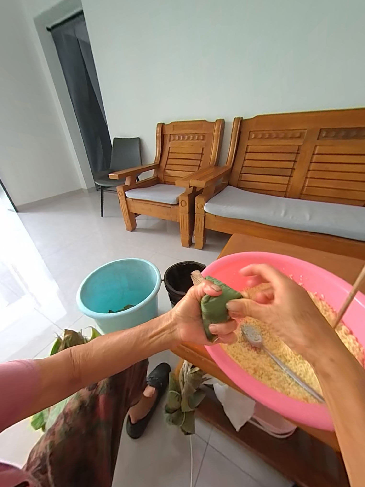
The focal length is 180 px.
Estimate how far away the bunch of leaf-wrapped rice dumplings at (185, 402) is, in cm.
47.8
